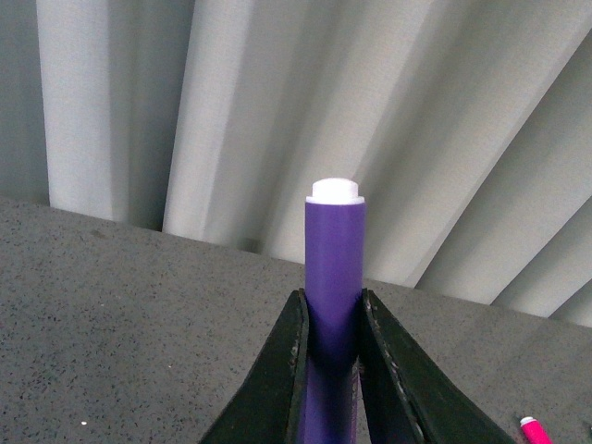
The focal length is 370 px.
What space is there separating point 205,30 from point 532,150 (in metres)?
0.354

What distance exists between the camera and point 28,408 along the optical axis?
22.7cm

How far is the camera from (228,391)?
0.278 meters

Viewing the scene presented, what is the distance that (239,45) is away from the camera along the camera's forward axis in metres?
0.299

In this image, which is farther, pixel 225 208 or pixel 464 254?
pixel 464 254

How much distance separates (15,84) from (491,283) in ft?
1.899

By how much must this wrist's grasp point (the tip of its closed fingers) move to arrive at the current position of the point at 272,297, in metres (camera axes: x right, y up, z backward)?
(-0.033, -0.050, -0.278)

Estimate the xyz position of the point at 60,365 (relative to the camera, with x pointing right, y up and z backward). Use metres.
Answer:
(-0.163, -0.096, -0.254)

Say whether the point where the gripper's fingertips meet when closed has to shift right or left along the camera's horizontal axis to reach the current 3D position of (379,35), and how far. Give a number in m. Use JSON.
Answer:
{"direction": "right", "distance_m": 0.063}

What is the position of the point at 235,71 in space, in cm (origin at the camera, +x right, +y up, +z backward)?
(-5.1, 13.2, -31.1)

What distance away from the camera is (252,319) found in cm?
34.6

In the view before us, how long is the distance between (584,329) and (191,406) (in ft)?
1.873

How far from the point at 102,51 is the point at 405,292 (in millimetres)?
409

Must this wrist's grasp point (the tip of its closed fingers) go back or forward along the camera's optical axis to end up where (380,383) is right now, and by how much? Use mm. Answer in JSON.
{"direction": "back", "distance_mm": 27}

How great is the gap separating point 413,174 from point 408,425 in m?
0.383

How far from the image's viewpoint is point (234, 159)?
36.7 cm

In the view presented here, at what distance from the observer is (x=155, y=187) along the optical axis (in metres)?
0.411

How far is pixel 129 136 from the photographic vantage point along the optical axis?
362mm

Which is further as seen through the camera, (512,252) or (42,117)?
(512,252)

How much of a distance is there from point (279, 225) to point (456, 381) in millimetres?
252

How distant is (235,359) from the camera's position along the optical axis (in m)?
0.304

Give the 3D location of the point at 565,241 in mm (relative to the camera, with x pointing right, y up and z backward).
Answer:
(342, -18, -463)

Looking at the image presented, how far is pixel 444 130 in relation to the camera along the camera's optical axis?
38.3 centimetres

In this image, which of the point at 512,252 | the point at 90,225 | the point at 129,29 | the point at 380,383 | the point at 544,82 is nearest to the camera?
the point at 380,383

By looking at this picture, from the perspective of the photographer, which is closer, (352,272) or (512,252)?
(352,272)

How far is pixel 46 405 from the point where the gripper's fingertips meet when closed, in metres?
0.229

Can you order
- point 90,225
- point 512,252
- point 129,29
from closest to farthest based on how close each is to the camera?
1. point 129,29
2. point 90,225
3. point 512,252
